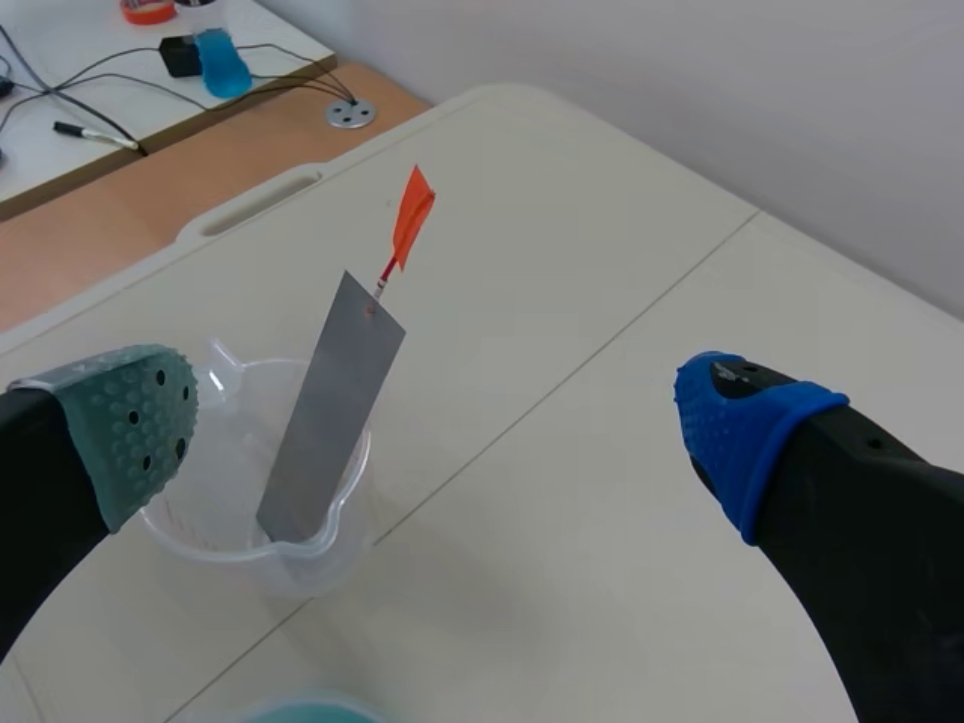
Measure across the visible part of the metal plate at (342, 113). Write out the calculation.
Actual span ≈ 7.4 cm
Edge pixels: (326, 116), (375, 112)
Apparent span = sqrt((375 - 326)^2 + (116 - 112)^2) = 49 px
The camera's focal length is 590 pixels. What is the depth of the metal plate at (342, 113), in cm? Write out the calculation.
Distance from the camera = focal length * actual span / apparent span = 590 * 7.4 / 49 = 89.1 cm
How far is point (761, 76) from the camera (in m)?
0.511
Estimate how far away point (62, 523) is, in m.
0.083
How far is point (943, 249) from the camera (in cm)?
48.6
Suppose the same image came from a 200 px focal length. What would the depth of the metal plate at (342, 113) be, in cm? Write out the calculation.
Distance from the camera = focal length * actual span / apparent span = 200 * 7.4 / 49 = 30.2 cm
